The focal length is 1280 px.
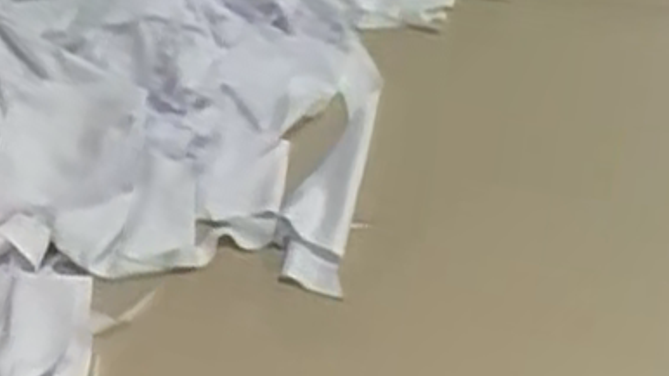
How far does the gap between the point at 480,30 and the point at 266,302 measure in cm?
40.9

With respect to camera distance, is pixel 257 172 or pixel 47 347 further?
pixel 257 172

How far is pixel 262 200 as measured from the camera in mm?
822

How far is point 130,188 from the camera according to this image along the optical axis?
832mm

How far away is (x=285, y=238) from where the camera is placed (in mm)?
792

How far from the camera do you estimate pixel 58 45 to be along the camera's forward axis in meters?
0.896

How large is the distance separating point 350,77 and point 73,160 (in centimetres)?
21.4

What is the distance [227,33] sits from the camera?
0.961 meters

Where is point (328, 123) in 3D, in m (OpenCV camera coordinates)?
(-0.005, -0.044, 0.892)

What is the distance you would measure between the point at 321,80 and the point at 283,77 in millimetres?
28

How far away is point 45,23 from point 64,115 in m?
0.090

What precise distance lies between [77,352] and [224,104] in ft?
0.782

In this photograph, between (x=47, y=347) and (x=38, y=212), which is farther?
(x=38, y=212)

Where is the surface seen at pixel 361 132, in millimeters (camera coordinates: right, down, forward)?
(18, -37, 875)

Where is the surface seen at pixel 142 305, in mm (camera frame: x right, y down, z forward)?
(-115, 71, 762)

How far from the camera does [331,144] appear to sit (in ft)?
2.858

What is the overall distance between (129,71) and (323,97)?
14.0cm

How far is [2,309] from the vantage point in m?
0.737

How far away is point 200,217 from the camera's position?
0.825 m

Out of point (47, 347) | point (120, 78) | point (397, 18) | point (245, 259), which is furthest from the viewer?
point (397, 18)

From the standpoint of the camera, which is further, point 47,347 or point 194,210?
point 194,210

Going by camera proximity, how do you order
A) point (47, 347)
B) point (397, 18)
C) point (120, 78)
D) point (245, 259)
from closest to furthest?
point (47, 347) < point (245, 259) < point (120, 78) < point (397, 18)

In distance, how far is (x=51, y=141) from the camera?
0.842 m
